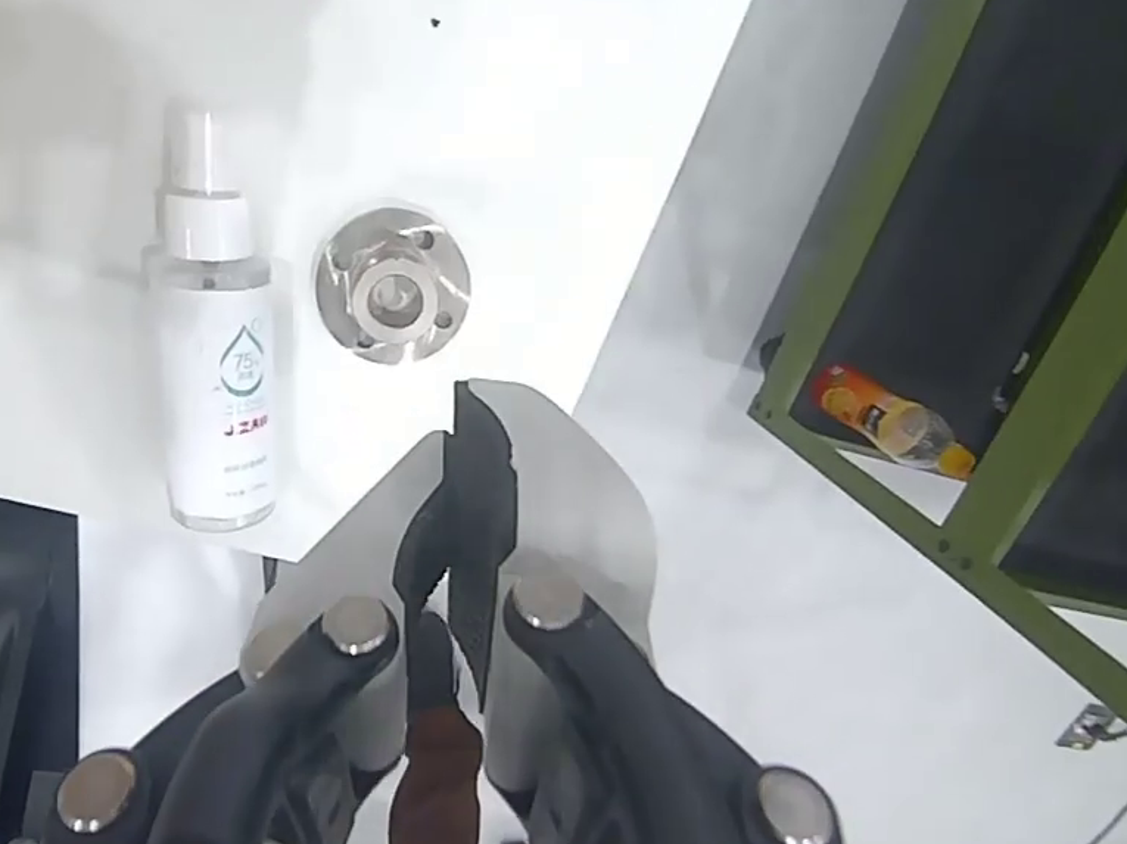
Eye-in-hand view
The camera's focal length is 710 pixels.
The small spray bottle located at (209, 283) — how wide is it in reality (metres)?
roughly 0.038 metres

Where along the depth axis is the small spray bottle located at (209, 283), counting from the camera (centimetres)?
I'd say 22.6 centimetres.

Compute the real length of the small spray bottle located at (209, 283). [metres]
It measures roughly 0.143 metres.

